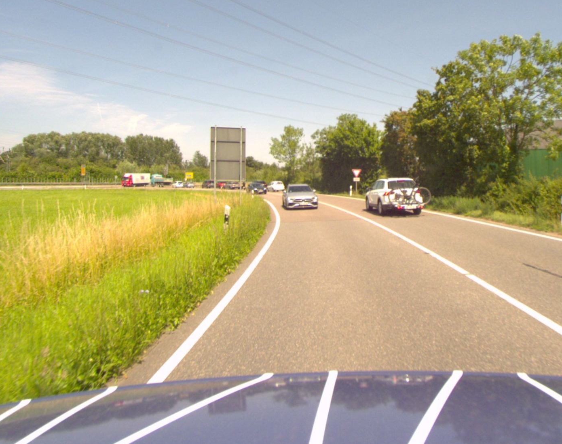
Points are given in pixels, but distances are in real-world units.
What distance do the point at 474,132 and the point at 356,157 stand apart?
16.9 m

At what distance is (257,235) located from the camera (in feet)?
35.5

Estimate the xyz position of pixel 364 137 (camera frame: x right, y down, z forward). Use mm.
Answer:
(8100, -7958, 33485)

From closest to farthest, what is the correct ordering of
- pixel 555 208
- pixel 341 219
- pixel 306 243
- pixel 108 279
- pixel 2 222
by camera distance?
pixel 108 279 → pixel 306 243 → pixel 555 208 → pixel 341 219 → pixel 2 222

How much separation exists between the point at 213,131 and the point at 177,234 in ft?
31.9

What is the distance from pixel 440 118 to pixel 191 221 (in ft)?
46.7

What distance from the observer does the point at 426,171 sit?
2328 cm

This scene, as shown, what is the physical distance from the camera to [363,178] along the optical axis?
34.9 metres

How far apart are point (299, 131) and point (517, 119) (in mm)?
47107

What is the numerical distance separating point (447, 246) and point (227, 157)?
1374cm

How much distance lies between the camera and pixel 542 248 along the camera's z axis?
770 cm

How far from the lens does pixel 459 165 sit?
1858cm

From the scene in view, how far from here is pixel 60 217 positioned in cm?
2768

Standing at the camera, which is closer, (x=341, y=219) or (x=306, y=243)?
(x=306, y=243)

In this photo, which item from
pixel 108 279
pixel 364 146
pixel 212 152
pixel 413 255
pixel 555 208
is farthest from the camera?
pixel 364 146

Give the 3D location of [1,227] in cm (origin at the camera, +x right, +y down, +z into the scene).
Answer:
(-1526, 17, 2320)

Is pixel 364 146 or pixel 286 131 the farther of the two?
pixel 286 131

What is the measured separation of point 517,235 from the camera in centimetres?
948

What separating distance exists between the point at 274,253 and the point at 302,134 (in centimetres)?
5299

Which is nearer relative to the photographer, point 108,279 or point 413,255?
point 108,279

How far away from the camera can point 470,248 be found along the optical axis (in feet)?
27.0

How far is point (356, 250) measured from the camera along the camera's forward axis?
8.87m

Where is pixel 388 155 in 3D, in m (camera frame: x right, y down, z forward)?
(8.88, -5.38, 28.71)
